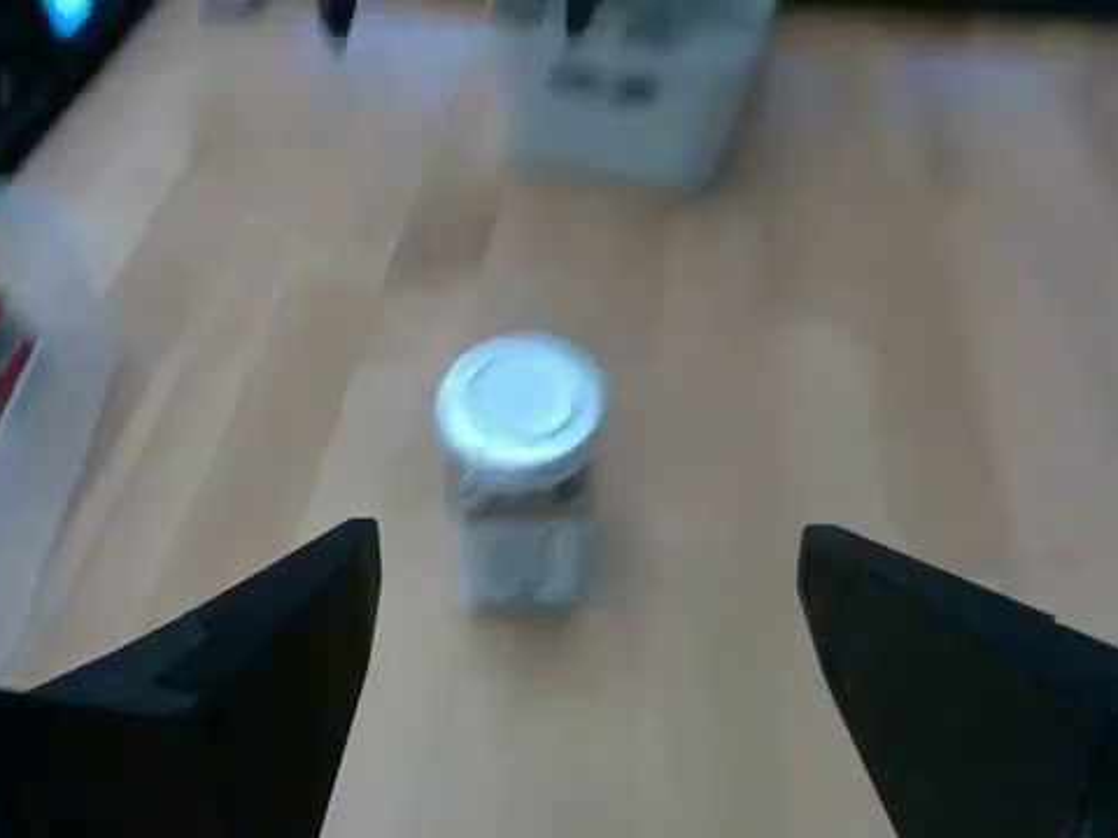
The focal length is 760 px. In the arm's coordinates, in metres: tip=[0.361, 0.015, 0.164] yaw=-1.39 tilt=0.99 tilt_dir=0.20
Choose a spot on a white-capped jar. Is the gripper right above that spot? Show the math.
White-capped jar: at (520, 403)
Where the gripper would land: (552, 794)
Gap right in the picture ≈ -0.008 m
Gap up in the picture ≈ 0.077 m
Picture right, in the arm's axes = (cos(yaw), sin(yaw)) = (cos(-1.39), sin(-1.39)) = (0.180, -0.984)
Picture up, in the arm's axes = (-sin(yaw), cos(yaw)) = (0.984, 0.180)
Move = gap right × picture right + gap up × picture up = -0.008 × (0.180, -0.984) + 0.077 × (0.984, 0.180) = (0.074, 0.022) m
Target = tip + move = (0.361, 0.015) + (0.074, 0.022) = (0.435, 0.037) m
Length of the move = √(0.074² + 0.022²) = 0.077 m
Lined up (within 0.02 m)? 0.077 ≥ 0.02, so no
